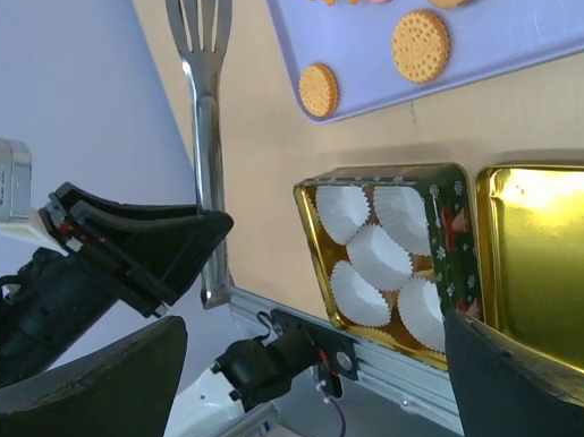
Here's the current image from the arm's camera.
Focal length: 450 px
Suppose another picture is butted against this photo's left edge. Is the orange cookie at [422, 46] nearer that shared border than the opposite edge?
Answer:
no
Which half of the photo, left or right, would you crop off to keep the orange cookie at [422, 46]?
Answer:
left
